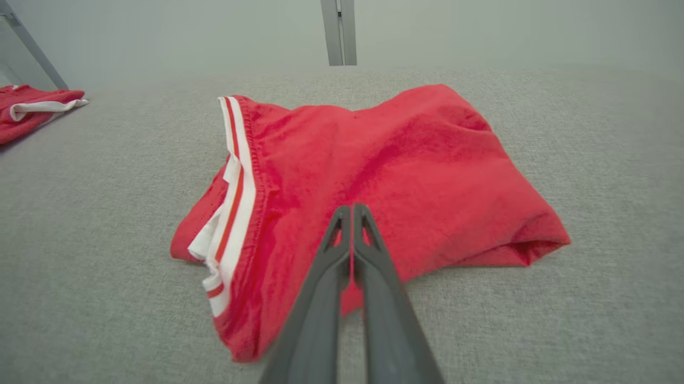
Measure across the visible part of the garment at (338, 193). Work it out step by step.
Physical size ≈ 22.3 cm
Endpoints: (171, 251), (497, 139)
Size in pixels = sqrt((497 - 171)^2 + (251 - 139)^2) = 345 px
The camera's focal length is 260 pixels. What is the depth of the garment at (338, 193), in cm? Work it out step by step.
Distance from the camera = focal length * physical size / size in pixels = 260 * 22.3 / 345 = 16.8 cm
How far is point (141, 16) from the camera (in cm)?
70.3
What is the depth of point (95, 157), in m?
0.270
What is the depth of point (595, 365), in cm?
11.8
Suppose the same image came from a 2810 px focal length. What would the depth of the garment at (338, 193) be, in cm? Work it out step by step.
Distance from the camera = focal length * physical size / size in pixels = 2810 * 22.3 / 345 = 181.6 cm
